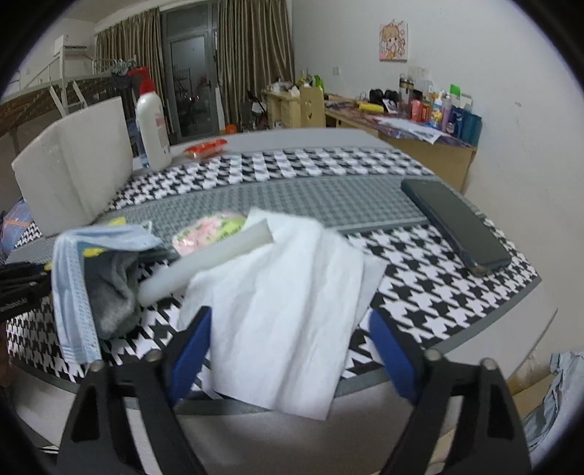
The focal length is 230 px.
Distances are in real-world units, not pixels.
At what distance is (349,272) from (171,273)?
0.115 meters

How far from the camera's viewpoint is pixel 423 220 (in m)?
0.214

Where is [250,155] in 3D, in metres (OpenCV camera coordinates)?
(-0.071, -0.157, 0.351)

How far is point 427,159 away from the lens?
2.152ft

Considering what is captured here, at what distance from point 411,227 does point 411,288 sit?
0.266 feet

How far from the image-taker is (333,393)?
0.314 feet

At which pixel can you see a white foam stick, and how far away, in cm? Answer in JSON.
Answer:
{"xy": [204, 263], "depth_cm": 13.0}

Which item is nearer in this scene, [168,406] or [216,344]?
[168,406]

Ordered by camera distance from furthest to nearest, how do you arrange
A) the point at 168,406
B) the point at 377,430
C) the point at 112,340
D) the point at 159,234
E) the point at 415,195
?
the point at 415,195
the point at 159,234
the point at 112,340
the point at 377,430
the point at 168,406

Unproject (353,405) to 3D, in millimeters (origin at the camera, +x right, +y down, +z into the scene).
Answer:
(32, 82, 93)

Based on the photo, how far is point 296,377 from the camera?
98 millimetres

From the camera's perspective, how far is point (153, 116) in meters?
0.266

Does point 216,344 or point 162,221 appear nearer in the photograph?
point 216,344

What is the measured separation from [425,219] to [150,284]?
0.266m

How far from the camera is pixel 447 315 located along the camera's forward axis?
128 millimetres

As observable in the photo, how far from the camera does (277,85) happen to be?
2199 mm

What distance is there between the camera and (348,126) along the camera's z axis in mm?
761

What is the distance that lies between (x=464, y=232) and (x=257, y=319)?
21.3 centimetres

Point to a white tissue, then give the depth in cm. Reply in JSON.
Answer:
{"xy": [285, 314], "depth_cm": 10.9}

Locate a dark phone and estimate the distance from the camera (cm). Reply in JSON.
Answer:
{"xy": [456, 223], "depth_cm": 19.0}
